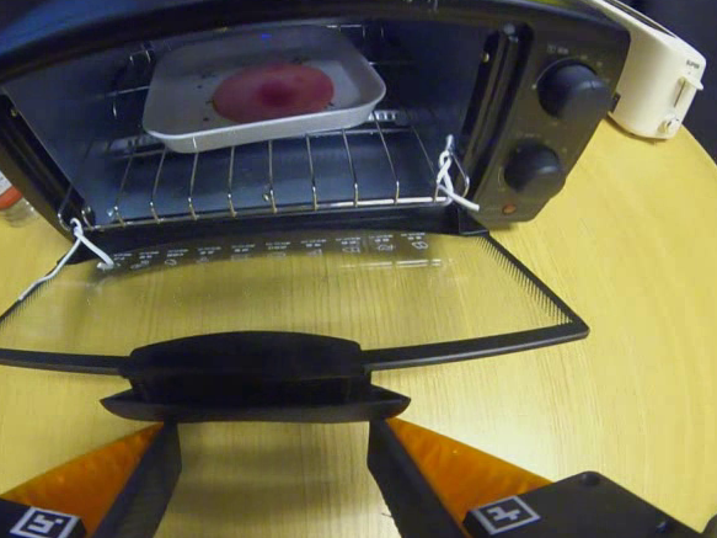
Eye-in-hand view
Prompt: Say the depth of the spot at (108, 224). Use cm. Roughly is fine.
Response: 21 centimeters

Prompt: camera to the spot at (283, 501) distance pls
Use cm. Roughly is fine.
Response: 17 centimeters

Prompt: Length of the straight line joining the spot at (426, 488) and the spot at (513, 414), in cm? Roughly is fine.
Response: 14 centimeters

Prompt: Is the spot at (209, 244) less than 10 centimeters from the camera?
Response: no

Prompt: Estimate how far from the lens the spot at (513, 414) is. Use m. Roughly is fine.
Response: 0.21 meters

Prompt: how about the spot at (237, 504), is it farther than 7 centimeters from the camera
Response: yes

